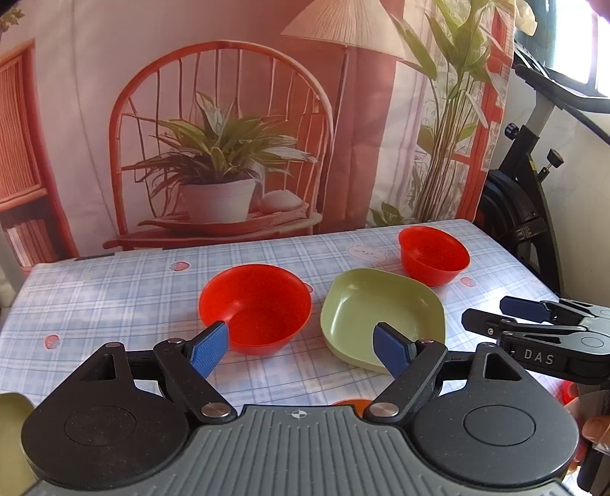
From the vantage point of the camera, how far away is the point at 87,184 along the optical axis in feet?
1.336

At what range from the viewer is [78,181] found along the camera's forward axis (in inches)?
15.53

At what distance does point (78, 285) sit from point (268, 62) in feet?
1.536

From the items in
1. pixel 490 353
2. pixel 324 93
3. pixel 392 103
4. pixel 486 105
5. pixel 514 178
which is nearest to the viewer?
pixel 490 353

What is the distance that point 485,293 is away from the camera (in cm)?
39.2

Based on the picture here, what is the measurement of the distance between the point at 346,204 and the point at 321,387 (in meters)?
0.449

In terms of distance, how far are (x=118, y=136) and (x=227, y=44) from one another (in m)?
0.236

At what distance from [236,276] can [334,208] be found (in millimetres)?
362

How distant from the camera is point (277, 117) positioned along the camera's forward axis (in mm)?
454

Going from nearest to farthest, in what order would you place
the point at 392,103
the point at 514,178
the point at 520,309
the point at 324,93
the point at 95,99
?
the point at 520,309 < the point at 95,99 < the point at 324,93 < the point at 392,103 < the point at 514,178

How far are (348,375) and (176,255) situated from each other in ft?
1.033

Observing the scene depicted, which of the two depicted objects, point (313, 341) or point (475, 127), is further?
point (475, 127)

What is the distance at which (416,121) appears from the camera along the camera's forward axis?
53.0cm

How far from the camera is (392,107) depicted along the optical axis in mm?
495

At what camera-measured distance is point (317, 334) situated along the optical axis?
327 millimetres

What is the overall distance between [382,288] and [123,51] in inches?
21.14

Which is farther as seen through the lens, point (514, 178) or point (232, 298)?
point (514, 178)

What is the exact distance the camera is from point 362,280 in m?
0.369

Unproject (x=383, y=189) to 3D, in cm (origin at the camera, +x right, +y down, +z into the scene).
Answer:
(19.5, -15.9, 62.6)

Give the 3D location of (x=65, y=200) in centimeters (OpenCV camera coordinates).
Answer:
(-44.7, -11.0, 40.0)

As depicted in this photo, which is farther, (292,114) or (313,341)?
(292,114)

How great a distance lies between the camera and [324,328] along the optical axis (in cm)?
30.2

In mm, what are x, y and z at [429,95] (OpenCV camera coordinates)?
(280, -348, 495)
